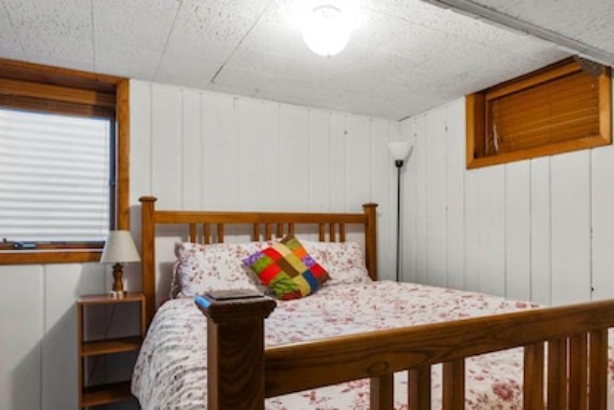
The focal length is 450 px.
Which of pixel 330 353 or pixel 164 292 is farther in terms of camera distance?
pixel 164 292

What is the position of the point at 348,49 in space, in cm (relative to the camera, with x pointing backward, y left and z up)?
(-233, -22, 79)

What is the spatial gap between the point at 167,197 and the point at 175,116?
53 cm

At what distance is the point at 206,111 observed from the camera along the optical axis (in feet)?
10.2

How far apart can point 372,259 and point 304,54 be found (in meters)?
1.65

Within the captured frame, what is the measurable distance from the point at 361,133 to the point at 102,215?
6.34ft

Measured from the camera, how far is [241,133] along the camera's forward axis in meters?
3.17

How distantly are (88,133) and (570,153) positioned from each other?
2892 mm

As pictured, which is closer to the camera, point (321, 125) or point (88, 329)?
point (88, 329)

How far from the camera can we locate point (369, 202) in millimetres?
3561

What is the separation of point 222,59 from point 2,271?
1679 mm

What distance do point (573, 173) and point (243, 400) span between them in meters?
2.25

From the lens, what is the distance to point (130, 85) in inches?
116

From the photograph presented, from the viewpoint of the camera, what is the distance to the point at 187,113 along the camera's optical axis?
3046mm

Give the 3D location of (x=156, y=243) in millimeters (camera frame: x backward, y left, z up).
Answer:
(-2922, 940, -253)

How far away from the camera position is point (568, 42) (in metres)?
1.72

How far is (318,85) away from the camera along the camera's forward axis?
289cm

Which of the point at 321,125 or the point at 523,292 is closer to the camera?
the point at 523,292

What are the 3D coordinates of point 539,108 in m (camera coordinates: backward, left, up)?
(-2.57, -1.39, 0.57)

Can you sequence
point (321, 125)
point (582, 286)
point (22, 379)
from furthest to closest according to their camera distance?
point (321, 125) > point (22, 379) > point (582, 286)

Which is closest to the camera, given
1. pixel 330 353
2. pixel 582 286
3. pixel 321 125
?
pixel 330 353

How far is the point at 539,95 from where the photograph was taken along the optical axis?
8.45 ft

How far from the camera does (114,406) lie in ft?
9.04
